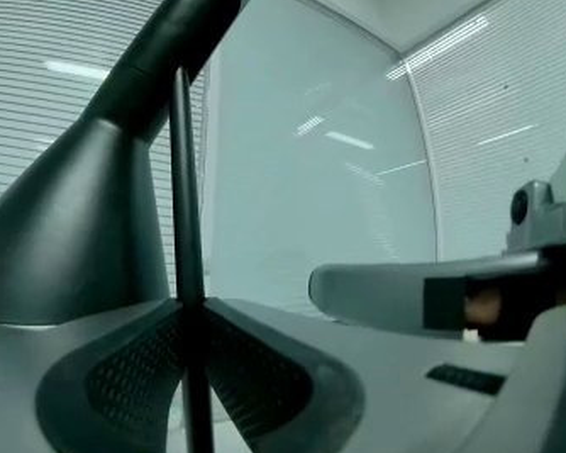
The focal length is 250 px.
**Depth of the spot at [258, 65] from the viewer?**
roughly 76.3 cm

**Which is closer to the camera if you compare the spot at [109, 51] and the spot at [51, 187]?**
the spot at [51, 187]

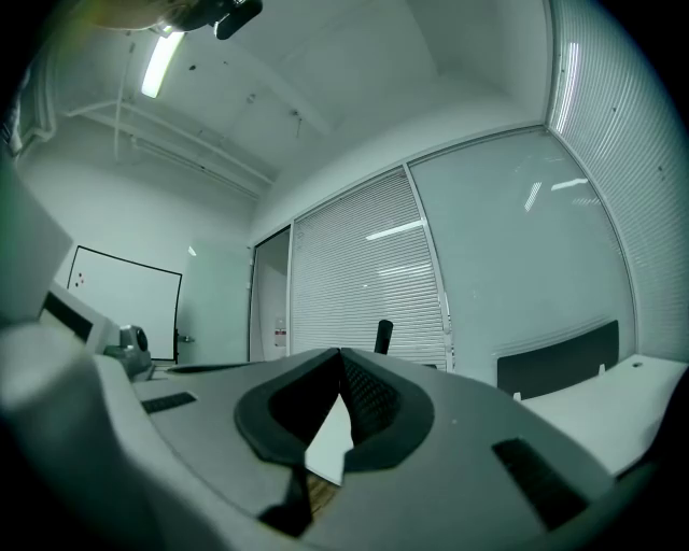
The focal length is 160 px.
**Depth of the lamp at pixel [382, 336] from the viewer?**
roughly 46.8 cm

**Which is closer to the camera if you compare the spot at [405, 355] and the spot at [200, 328]?**
the spot at [405, 355]

